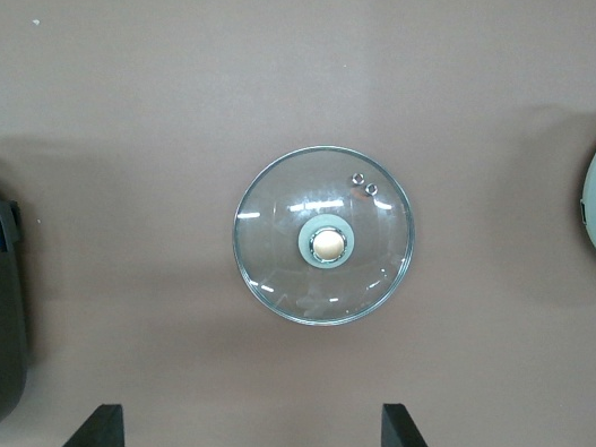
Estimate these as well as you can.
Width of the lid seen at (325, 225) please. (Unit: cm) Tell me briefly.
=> The lid seen at (325, 225) measures 23.8 cm across.
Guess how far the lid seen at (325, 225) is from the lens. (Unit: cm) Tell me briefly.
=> Along the camera's viewing axis, the lid seen at (325, 225) is 54.9 cm out.
